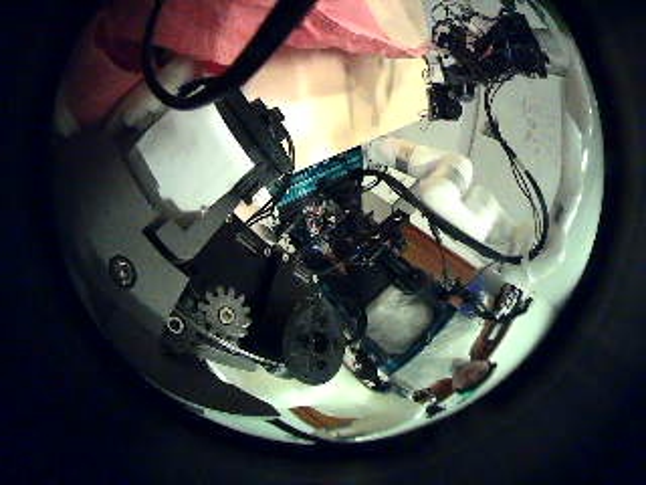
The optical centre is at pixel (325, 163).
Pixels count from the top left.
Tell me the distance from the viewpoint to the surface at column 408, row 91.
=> The camera is 18.5 inches from the surface at column 408, row 91.
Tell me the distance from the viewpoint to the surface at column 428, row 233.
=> The camera is 48.4 inches from the surface at column 428, row 233.
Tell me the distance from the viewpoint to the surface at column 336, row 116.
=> The camera is 14.0 inches from the surface at column 336, row 116.
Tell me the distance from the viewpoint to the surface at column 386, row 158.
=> The camera is 17.6 inches from the surface at column 386, row 158.
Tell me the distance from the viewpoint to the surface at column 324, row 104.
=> The camera is 13.0 inches from the surface at column 324, row 104.
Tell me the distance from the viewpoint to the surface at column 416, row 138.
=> The camera is 45.9 inches from the surface at column 416, row 138.
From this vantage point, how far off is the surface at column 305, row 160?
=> Approximately 14.0 inches.
